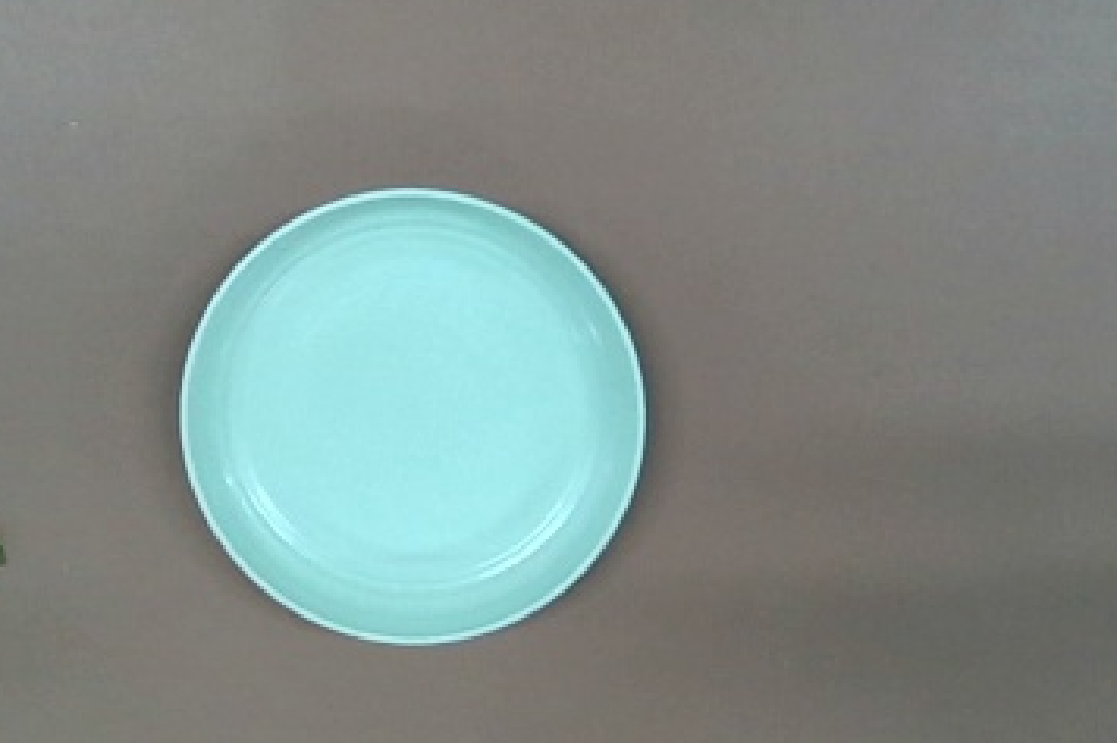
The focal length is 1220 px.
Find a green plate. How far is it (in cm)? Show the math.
Pixel: (412, 415)
Opposite edges: (180, 416), (647, 416)
Size in the image = 647 - 180 = 467 px
Physical size ≈ 20.0 cm
Depth = focal length · physical size / size in the image = 1220 · 20.0 / 467 = 52.2 cm
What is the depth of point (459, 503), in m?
0.544
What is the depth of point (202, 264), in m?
0.535
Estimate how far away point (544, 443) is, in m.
0.538
